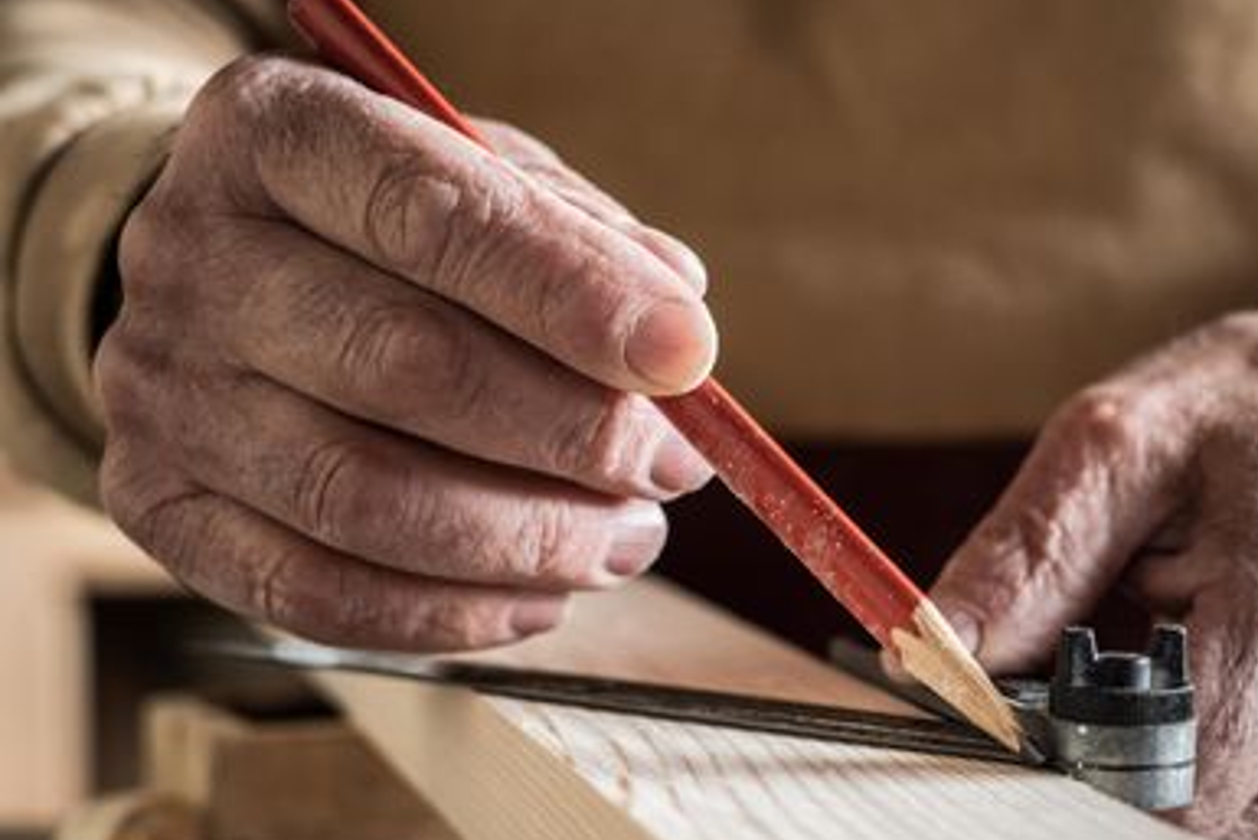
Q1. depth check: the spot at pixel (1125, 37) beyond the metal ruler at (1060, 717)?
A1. yes

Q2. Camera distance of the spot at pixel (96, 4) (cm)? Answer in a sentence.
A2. Relative to the camera, the spot at pixel (96, 4) sits at a depth of 86.4 cm.

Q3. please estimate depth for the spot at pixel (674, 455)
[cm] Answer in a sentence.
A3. The distance between the lens and the spot at pixel (674, 455) is 62.6 cm.

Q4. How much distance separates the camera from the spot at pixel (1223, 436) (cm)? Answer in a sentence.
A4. From the viewpoint of this photo, the spot at pixel (1223, 436) is 66.2 cm away.

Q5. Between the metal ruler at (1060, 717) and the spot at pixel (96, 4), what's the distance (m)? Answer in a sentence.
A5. distance from the metal ruler at (1060, 717) to the spot at pixel (96, 4) is roughly 0.408 m

